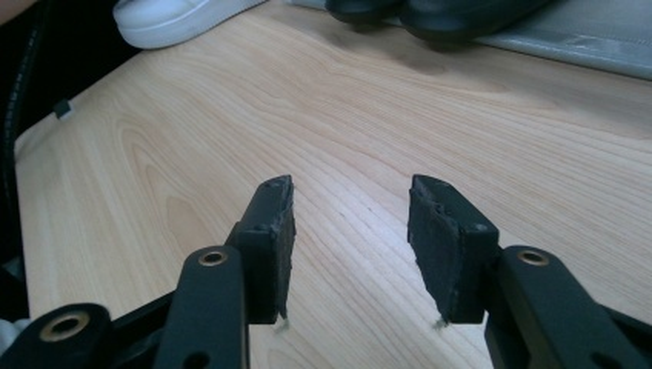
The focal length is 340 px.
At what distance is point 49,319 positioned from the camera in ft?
0.183

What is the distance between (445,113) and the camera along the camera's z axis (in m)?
0.234

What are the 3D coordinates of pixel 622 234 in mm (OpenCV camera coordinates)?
(139, 24, 156)

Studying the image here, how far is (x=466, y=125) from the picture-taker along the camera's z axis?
0.222 m

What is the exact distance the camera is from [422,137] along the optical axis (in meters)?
0.228

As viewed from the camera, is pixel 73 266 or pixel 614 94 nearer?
pixel 614 94

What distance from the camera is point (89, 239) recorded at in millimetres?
274

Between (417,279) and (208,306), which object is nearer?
(208,306)

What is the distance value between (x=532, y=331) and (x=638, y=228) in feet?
0.497

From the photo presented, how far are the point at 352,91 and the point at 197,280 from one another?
243mm

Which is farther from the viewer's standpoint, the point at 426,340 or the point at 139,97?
the point at 139,97

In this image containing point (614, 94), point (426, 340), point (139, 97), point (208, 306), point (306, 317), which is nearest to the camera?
point (208, 306)

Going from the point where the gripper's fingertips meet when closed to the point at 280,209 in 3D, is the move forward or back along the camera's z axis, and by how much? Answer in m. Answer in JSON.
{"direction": "back", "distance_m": 0.029}

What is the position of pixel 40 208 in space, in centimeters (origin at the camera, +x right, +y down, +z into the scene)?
(-27.9, 2.4, 32.5)

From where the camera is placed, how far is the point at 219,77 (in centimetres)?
36.7

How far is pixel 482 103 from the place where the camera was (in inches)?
9.01

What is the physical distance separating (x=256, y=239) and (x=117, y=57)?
22.64 inches

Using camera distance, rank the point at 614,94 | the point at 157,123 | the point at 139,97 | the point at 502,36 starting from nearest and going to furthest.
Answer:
the point at 614,94 < the point at 502,36 < the point at 157,123 < the point at 139,97

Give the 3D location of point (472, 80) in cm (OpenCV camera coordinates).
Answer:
(10.8, -7.6, 24.5)

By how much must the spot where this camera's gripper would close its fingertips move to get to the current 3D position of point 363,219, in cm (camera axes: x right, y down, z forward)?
(1.5, 1.5, 9.2)

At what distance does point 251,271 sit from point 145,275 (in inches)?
7.75

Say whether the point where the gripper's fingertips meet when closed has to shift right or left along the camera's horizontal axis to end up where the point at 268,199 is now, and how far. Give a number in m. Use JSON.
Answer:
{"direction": "left", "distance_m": 0.024}

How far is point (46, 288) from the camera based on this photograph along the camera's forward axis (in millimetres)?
256

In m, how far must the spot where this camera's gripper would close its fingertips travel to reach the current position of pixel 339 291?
0.087

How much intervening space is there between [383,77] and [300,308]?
0.195m

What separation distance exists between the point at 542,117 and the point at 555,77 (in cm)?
3.8

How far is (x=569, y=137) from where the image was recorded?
19.4cm
